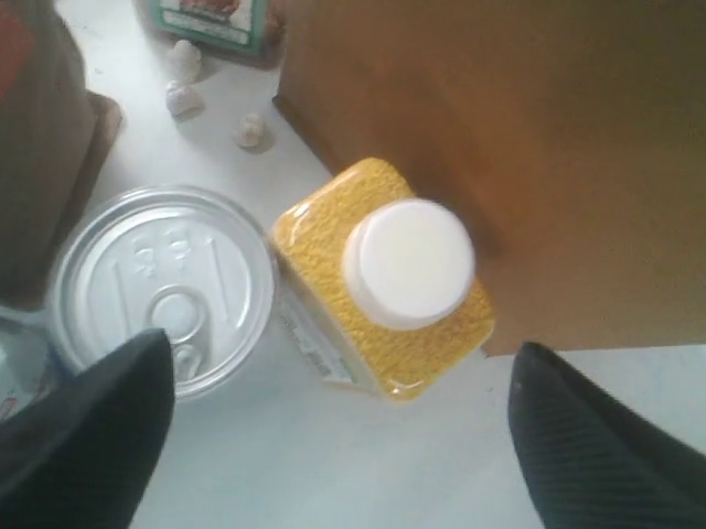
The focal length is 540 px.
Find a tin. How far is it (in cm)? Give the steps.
Position in the image: (166, 287)
Endpoints: (59, 261), (271, 313)
Size in pixels = √((271 - 59)² + (313 - 261)²) = 218 px
Physical size ≈ 7.4 cm
Distance from the camera = focal length · physical size / size in pixels = 540 · 7.4 / 218 = 18.3 cm
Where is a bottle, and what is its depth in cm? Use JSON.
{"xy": [408, 265], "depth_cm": 17.2}
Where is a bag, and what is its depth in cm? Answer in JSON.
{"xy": [496, 121], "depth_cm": 19.3}
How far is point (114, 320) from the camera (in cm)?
18.7
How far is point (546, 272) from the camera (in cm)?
22.2
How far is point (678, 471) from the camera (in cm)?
7.5
